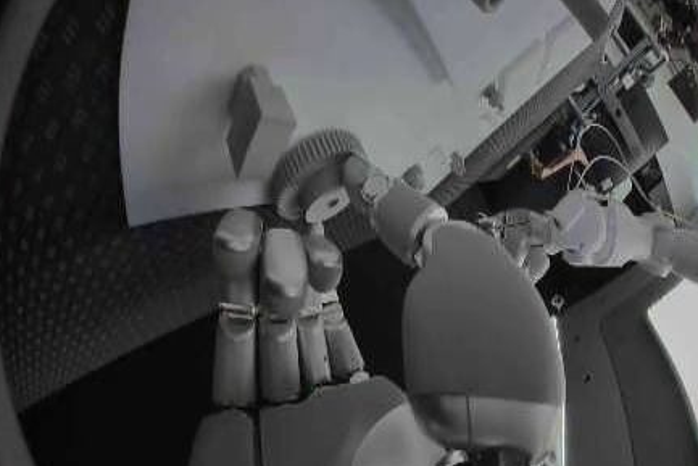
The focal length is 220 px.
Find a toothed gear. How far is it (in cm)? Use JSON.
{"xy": [319, 150], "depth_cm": 10.2}
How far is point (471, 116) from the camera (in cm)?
19.8
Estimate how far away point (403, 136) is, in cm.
15.8
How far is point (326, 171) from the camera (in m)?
0.111
